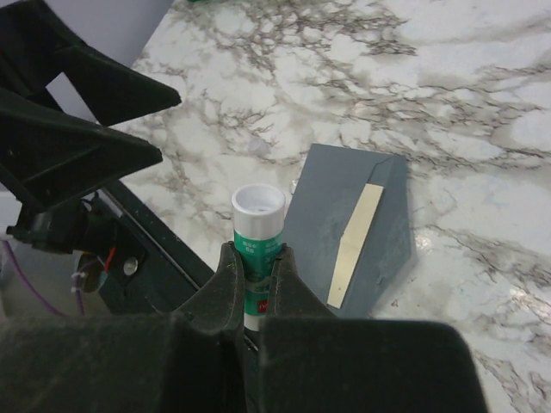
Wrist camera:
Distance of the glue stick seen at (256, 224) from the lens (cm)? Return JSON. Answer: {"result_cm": 11.8}
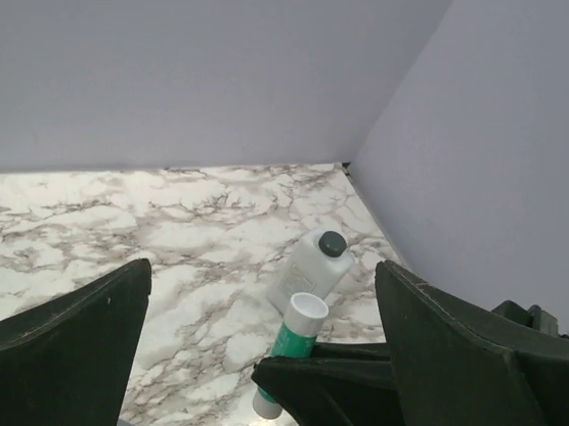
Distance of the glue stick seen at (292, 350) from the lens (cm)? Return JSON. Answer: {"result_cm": 20.5}
